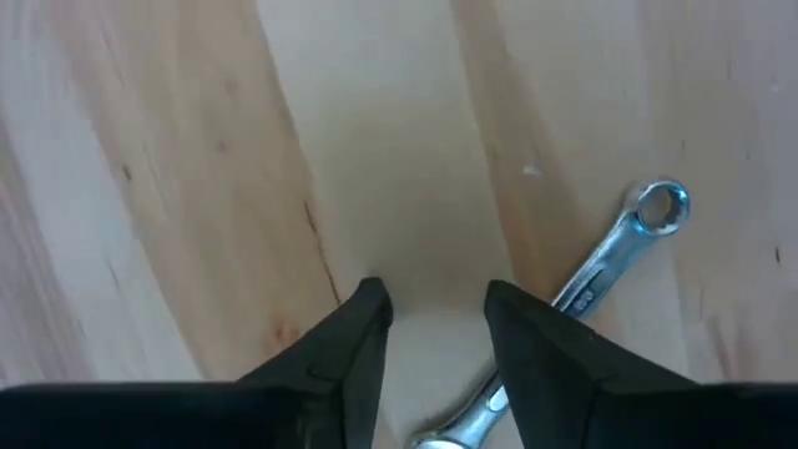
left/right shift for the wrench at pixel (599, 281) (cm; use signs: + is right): 4.1
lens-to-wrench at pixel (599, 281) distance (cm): 10.4
